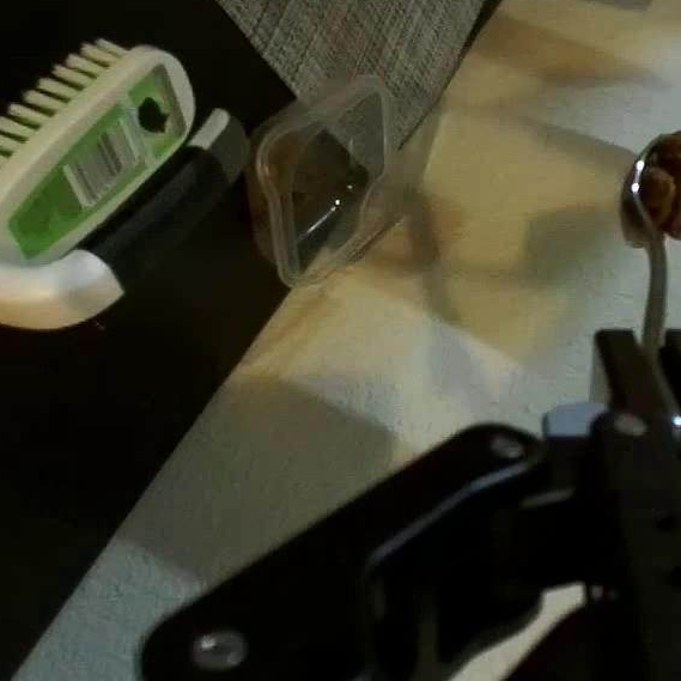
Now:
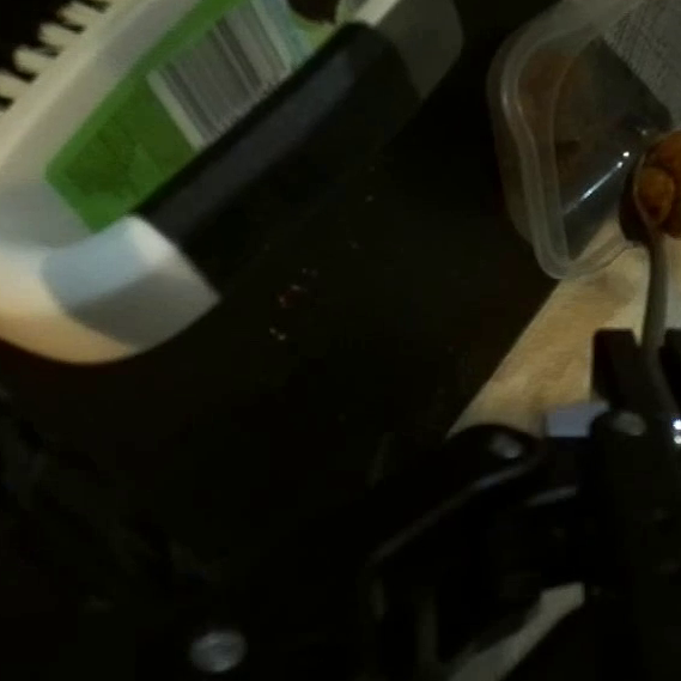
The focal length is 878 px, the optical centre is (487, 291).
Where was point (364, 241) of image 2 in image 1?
[159, 261]
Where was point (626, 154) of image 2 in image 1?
[337, 202]
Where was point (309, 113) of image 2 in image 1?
[172, 194]
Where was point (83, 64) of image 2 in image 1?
[33, 160]
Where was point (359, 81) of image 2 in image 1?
[198, 179]
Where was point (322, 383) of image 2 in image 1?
[125, 362]
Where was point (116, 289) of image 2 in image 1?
[76, 288]
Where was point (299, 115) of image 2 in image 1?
[167, 196]
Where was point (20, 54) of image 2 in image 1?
out of view
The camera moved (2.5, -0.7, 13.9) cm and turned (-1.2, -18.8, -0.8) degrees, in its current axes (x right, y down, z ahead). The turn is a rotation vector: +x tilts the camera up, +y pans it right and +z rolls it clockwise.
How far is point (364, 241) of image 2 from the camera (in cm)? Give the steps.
In image 1: (159, 261)
Lens distortion: small
Corrected for the turn = (159, 261) rotated by (1.2, 18.8, 0.8) degrees = (462, 243)
Shift in x = 462 - 364 = 98 px
Pixels from centre = 462 - 487 = -25 px
Depth = (focal length × move right - pixels from centre × move ahead) / shift = (878 × 2.5 - (-25) × 13.9) / 98 = (2195 - (-347.5)) / 98 = 2542.5 / 98 = 25.9 cm
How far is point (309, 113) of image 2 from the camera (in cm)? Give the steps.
In image 1: (172, 194)
Lens distortion: small
Corrected for the turn = (172, 194) rotated by (1.2, 18.8, 0.8) degrees = (474, 179)
Shift in x = 474 - 309 = 165 px
Pixels from centre = 474 - 487 = -13 px
Depth = (focal length × move right - pixels from centre × move ahead) / shift = (878 × 2.5 - (-13) × 13.9) / 165 = (2195 - (-180.7)) / 165 = 2375.7 / 165 = 14.4 cm
